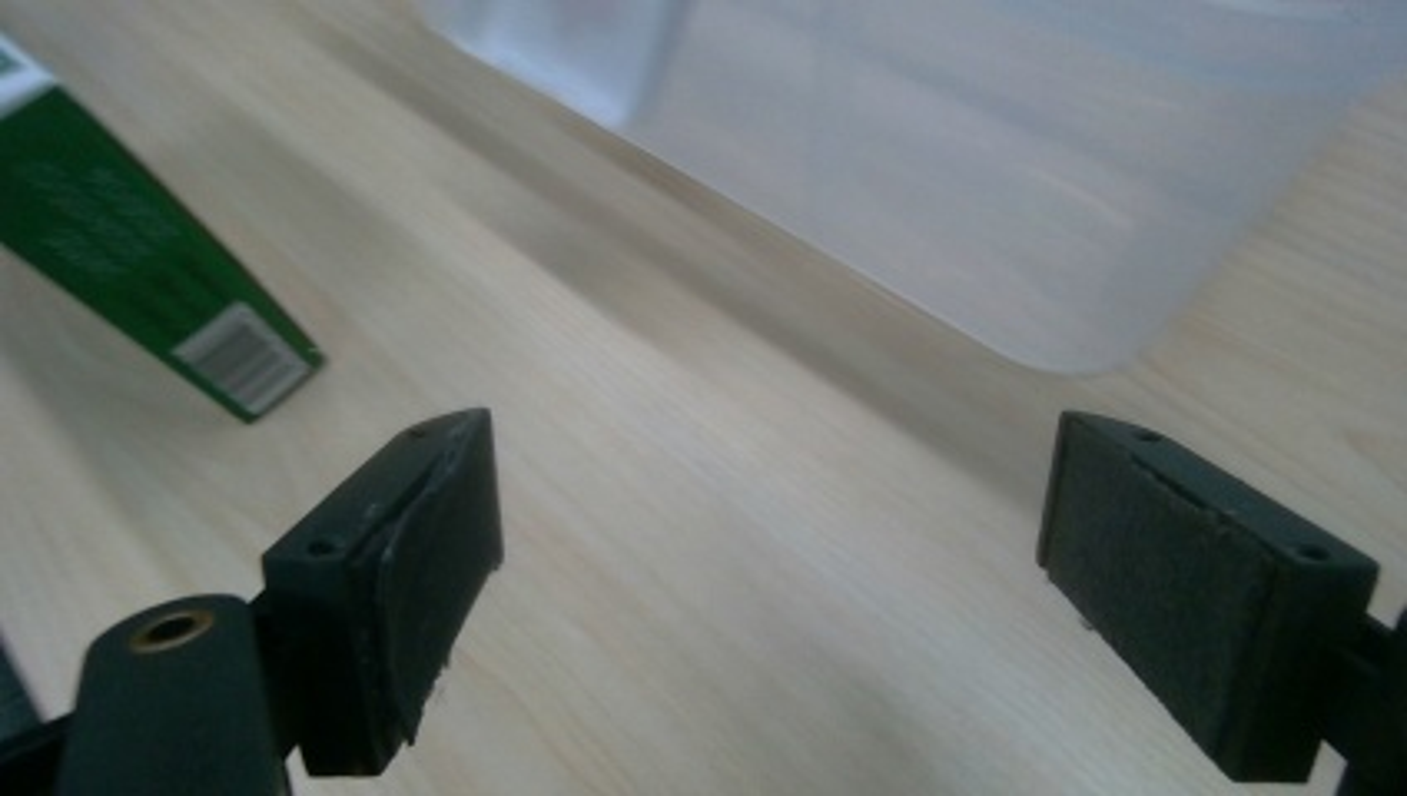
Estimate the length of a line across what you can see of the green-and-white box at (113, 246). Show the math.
True span ~ 2.8 cm
Edges: (70, 290), (166, 194)
Span in pixels = sqrt((166 - 70)**2 + (290 - 194)**2) = 136 px
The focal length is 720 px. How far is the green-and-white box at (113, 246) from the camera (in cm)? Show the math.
Distance = focal length * true span / span in pixels = 720 * 2.8 / 136 = 14.8 cm
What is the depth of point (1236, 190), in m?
0.217
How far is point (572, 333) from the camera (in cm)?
20.6
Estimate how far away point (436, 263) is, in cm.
22.4
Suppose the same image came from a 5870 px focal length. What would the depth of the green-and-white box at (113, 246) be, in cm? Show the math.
Distance = focal length * true span / span in pixels = 5870 * 2.8 / 136 = 120.9 cm
